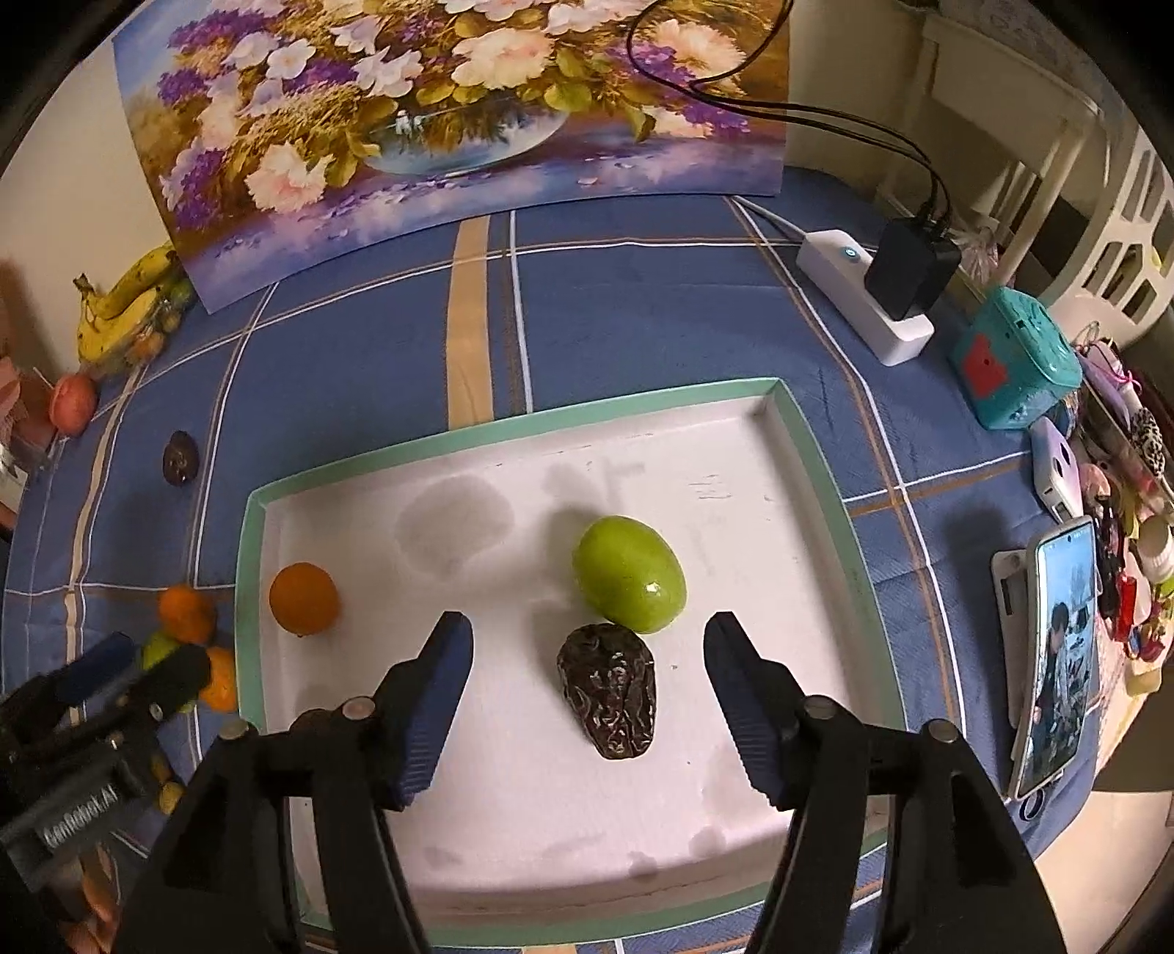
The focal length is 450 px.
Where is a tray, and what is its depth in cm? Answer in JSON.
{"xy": [532, 839], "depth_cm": 15.1}
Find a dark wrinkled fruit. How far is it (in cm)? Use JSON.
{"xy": [605, 664], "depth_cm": 15.2}
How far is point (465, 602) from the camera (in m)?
0.193
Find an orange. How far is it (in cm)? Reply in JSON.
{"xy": [303, 594], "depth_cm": 17.0}
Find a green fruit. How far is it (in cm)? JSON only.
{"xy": [629, 574], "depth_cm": 16.1}
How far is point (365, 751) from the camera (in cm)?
6.4
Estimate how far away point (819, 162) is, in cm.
34.7
